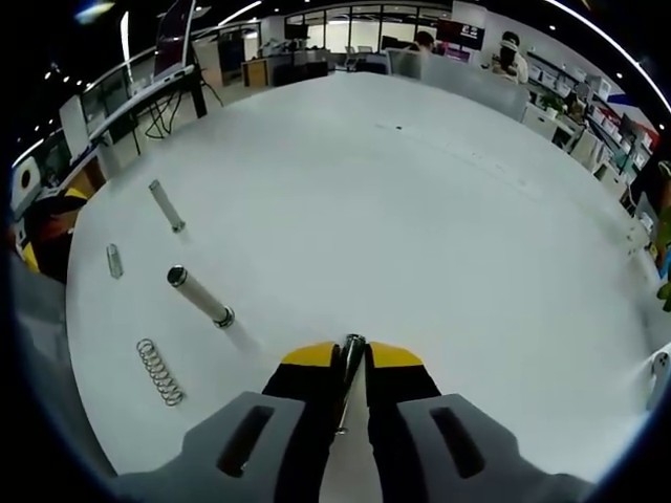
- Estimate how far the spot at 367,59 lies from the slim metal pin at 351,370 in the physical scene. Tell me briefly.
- The distance from the slim metal pin at 351,370 to the spot at 367,59 is 206.7 inches.
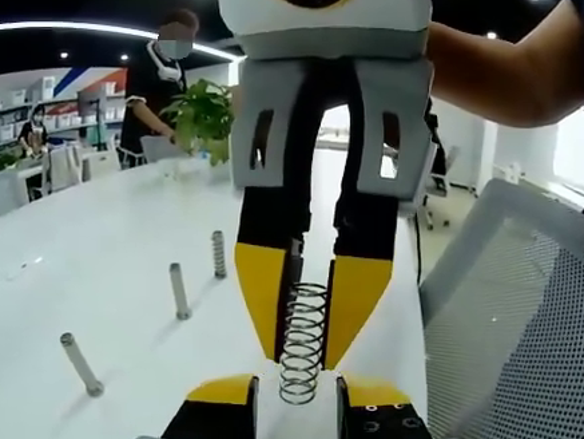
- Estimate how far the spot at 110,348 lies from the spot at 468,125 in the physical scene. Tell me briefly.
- The distance from the spot at 468,125 to the spot at 110,348 is 208.7 inches.
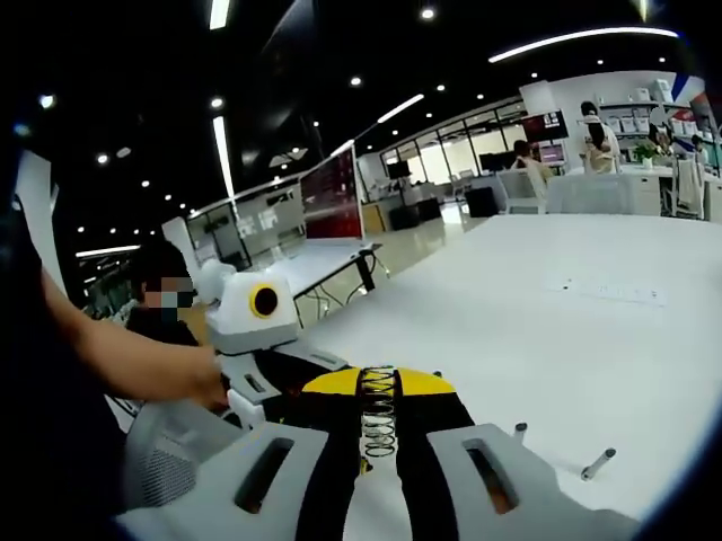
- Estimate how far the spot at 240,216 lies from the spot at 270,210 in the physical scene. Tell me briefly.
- The distance from the spot at 270,210 to the spot at 240,216 is 28.0 inches.
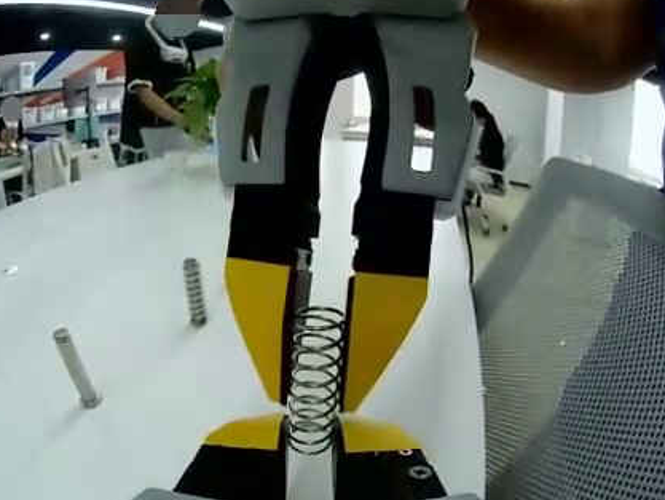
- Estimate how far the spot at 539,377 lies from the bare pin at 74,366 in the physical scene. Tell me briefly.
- The distance from the bare pin at 74,366 to the spot at 539,377 is 12.6 inches.
